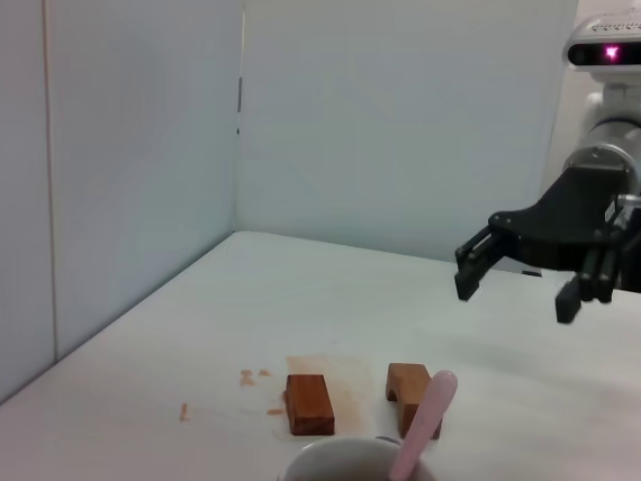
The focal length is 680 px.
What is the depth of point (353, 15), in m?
0.84
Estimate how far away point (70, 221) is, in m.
0.56
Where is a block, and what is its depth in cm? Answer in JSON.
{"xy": [308, 407], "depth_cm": 50.5}
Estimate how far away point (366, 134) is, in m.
0.88
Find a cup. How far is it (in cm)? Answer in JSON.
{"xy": [334, 480], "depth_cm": 34.5}
